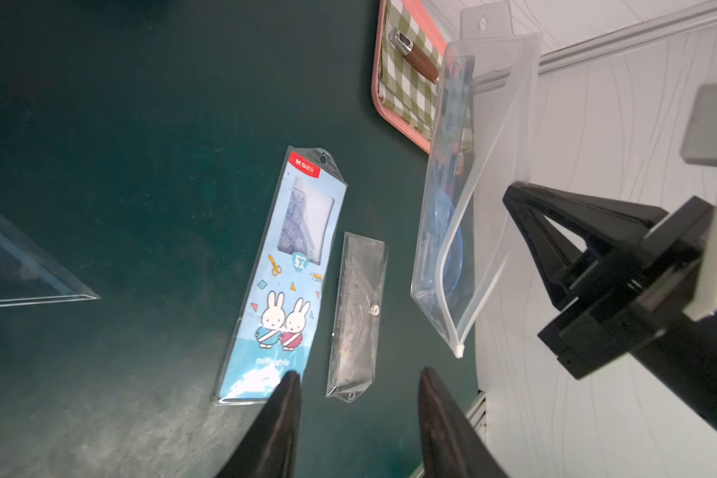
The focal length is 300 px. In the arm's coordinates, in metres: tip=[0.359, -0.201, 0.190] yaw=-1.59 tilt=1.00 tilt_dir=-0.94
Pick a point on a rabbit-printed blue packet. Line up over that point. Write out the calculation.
Rabbit-printed blue packet: at (279, 315)
Where the gripper would land: (160, 312)
Error right in the image ≈ 0.092 m
Error up in the image ≈ -0.017 m
Image right, in the arm's axes = (cos(yaw), sin(yaw)) = (cos(-1.59), sin(-1.59)) = (-0.019, -1.000)
Image up, in the arm's axes = (-sin(yaw), cos(yaw)) = (1.000, -0.019)
Move = error right × image right + error up × image up = 0.092 × (-0.019, -1.000) + (-0.017) × (1.000, -0.019) = (-0.019, -0.092) m
Target = tip + move = (0.359, -0.201) + (-0.019, -0.092) = (0.340, -0.293) m
Length of the move = √((-0.019)² + (-0.092)²) = 0.094 m
Lined up to begin with (within 0.02 m)? 0.094 ≥ 0.02, so no
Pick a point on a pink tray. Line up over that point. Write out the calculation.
Pink tray: at (413, 135)
Where the gripper would land: (160, 312)
Error right in the image ≈ 0.334 m
Error up in the image ≈ 0.202 m
Image right, in the arm's axes = (cos(yaw), sin(yaw)) = (cos(-1.59), sin(-1.59)) = (-0.019, -1.000)
Image up, in the arm's axes = (-sin(yaw), cos(yaw)) = (1.000, -0.019)
Move = error right × image right + error up × image up = 0.334 × (-0.019, -1.000) + 0.202 × (1.000, -0.019) = (0.196, -0.338) m
Target = tip + move = (0.359, -0.201) + (0.196, -0.338) = (0.555, -0.539) m
Length of the move = √(0.196² + (-0.338)²) = 0.391 m
Lined up to begin with (within 0.02 m)? 0.391 ≥ 0.02, so no
